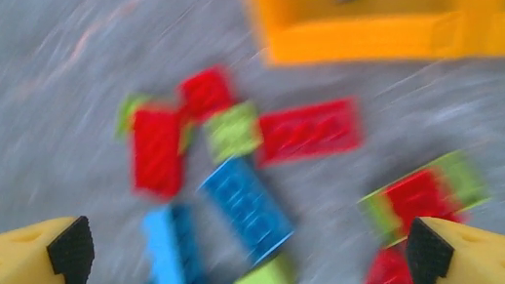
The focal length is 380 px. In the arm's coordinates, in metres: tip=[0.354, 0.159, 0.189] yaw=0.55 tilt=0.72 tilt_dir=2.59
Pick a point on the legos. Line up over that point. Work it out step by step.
Legos: at (249, 202)
Going straight down, the gripper lands at: (345, 187)
Offset right in the image ≈ -0.059 m
Offset up in the image ≈ -0.011 m
Image right, in the arm's axes = (cos(yaw), sin(yaw)) = (cos(0.55), sin(0.55)) = (0.853, 0.523)
Image up, in the arm's axes = (-sin(yaw), cos(yaw)) = (-0.523, 0.853)
Move = offset right × image right + offset up × image up = -0.059 × (0.853, 0.523) + (-0.011) × (-0.523, 0.853) = (-0.045, -0.040) m
Goal = tip + move = (0.354, 0.159) + (-0.045, -0.040) = (0.309, 0.119) m
Length of the move = √((-0.045)² + (-0.040)²) = 0.060 m
Already lined up (within 0.02 m)? 0.060 ≥ 0.02, so no
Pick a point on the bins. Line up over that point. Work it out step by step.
Bins: at (361, 36)
Going straight down, the gripper lands at: (345, 187)
Offset right in the image ≈ 0.018 m
Offset up in the image ≈ 0.089 m
Image right, in the arm's axes = (cos(yaw), sin(yaw)) = (cos(0.55), sin(0.55)) = (0.853, 0.523)
Image up, in the arm's axes = (-sin(yaw), cos(yaw)) = (-0.523, 0.853)
Move = offset right × image right + offset up × image up = 0.018 × (0.853, 0.523) + 0.089 × (-0.523, 0.853) = (-0.031, 0.085) m
Goal = tip + move = (0.354, 0.159) + (-0.031, 0.085) = (0.323, 0.244) m
Length of the move = √((-0.031)² + 0.085²) = 0.090 m
Already lined up (within 0.02 m)? 0.090 ≥ 0.02, so no
